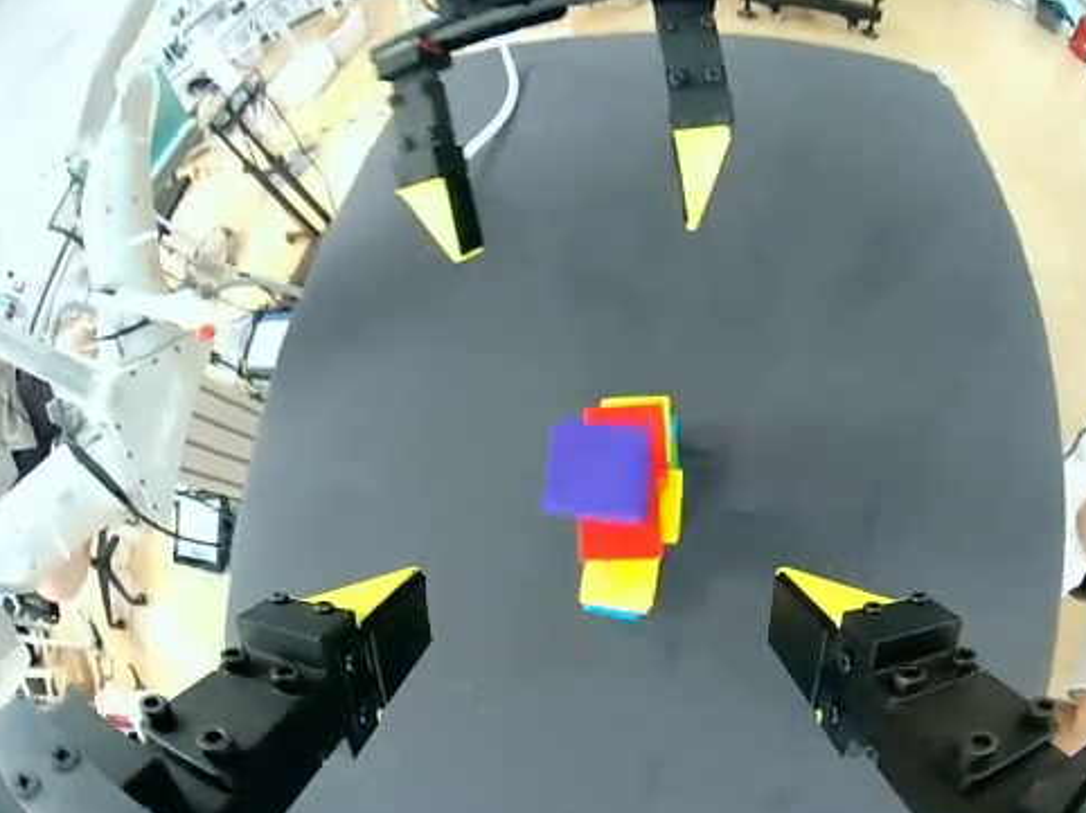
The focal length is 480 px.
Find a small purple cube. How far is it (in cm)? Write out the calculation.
Location: (598, 465)
Endpoints: (547, 464), (650, 478)
Size in pixels = √((650 - 547)² + (478 - 464)²) = 104 px
Physical size ≈ 3.3 cm
Depth = focal length · physical size / size in pixels = 480 · 3.3 / 104 = 15.2 cm
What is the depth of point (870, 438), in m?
0.278
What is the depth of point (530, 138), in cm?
39.8
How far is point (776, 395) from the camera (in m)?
0.295
